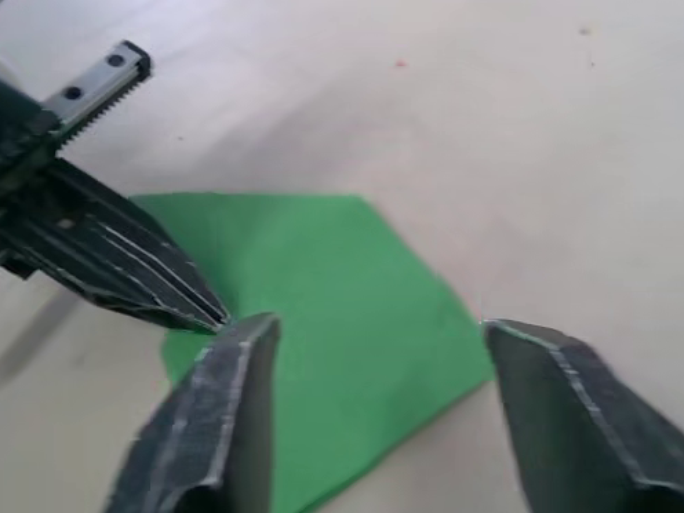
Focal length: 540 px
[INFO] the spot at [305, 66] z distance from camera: 0.250 m
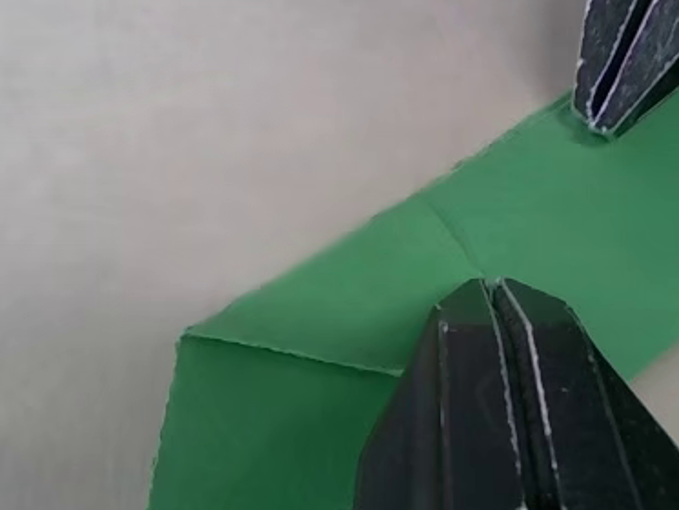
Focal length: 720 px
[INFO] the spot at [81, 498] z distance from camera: 0.098 m
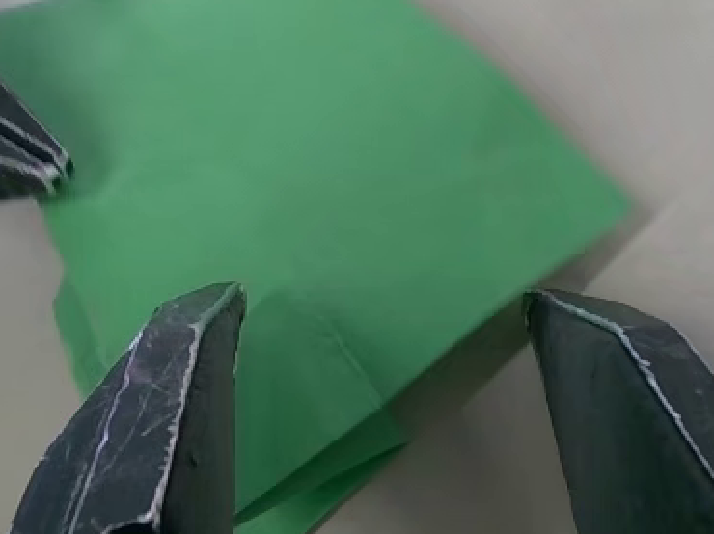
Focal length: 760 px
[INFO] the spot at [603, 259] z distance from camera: 0.110 m
